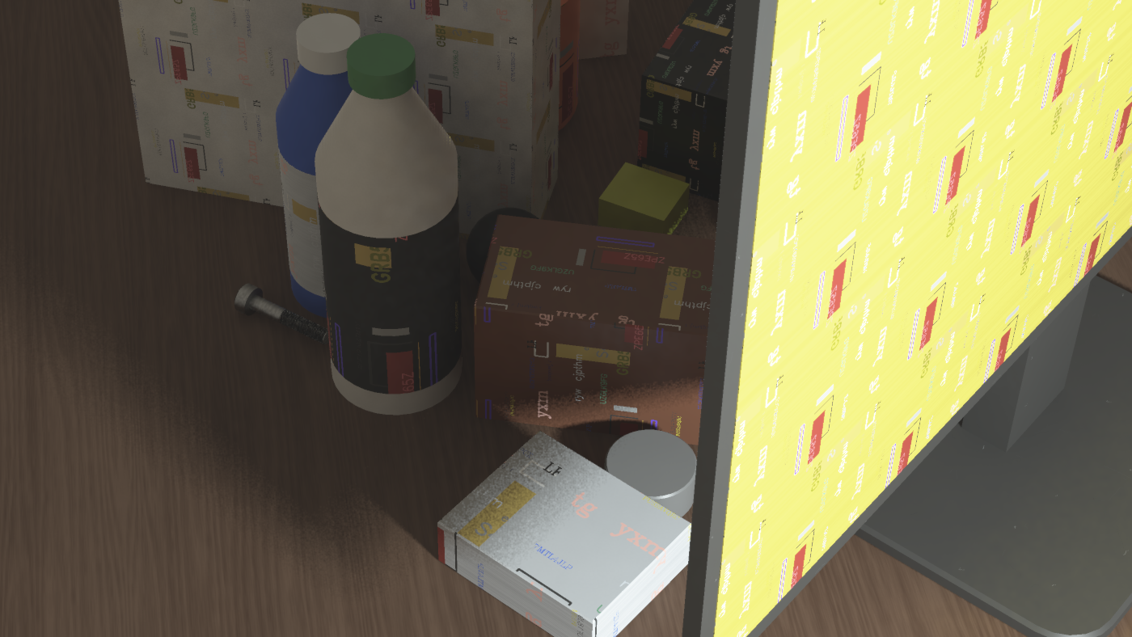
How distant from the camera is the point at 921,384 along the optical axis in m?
0.922

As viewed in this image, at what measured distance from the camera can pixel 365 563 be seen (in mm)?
1068

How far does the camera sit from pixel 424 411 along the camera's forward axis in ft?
3.725

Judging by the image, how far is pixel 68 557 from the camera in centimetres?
106.8

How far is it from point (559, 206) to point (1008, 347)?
0.322 m

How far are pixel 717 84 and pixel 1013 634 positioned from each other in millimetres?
332

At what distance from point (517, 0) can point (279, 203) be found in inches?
8.13

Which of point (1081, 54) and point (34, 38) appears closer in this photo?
point (1081, 54)

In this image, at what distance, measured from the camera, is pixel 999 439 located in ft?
3.631

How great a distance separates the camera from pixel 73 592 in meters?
1.053

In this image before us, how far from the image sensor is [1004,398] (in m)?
1.089

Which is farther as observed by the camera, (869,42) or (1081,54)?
(1081,54)

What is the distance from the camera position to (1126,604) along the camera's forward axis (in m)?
1.047

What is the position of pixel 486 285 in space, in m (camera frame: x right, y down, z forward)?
(-0.037, -0.015, 1.088)

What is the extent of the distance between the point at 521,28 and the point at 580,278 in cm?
12.6

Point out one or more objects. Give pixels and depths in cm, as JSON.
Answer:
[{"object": "cylinder", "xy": [656, 467], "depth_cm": 108.4}]

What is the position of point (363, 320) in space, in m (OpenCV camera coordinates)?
(-0.095, 0.001, 1.090)

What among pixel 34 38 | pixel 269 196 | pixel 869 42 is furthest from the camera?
pixel 34 38
